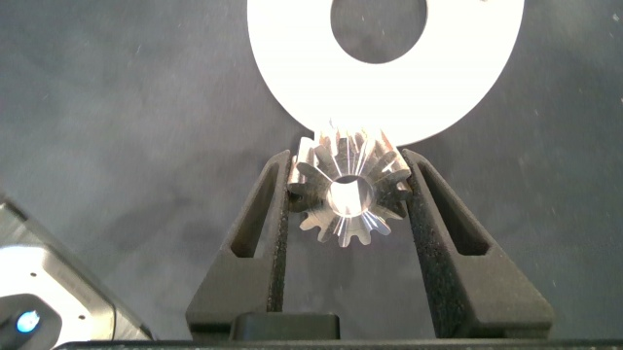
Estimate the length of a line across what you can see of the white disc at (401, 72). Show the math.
True size ≈ 12.4 cm
Edge pixels: (261, 72), (500, 72)
Size in the image = 500 − 261 = 239 px
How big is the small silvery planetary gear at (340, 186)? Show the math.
True size ≈ 4.0 cm
Edge pixels: (288, 185), (409, 189)
Size in the image = √((409 − 288)² + (189 − 185)²) = 121 px
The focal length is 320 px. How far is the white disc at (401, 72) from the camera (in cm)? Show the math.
Depth = focal length × true size / size in the image = 320 × 12.4 / 239 = 16.6 cm
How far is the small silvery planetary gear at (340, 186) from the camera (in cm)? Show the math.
Depth = focal length × true size / size in the image = 320 × 4.0 / 121 = 10.6 cm
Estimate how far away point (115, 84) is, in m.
0.20
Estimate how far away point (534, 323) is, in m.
0.06
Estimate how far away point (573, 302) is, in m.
0.20
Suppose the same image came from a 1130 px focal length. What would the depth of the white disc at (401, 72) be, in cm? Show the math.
Depth = focal length × true size / size in the image = 1130 × 12.4 / 239 = 58.6 cm
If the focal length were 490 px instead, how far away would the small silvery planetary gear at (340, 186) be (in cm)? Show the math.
Depth = focal length × true size / size in the image = 490 × 4.0 / 121 = 16.2 cm
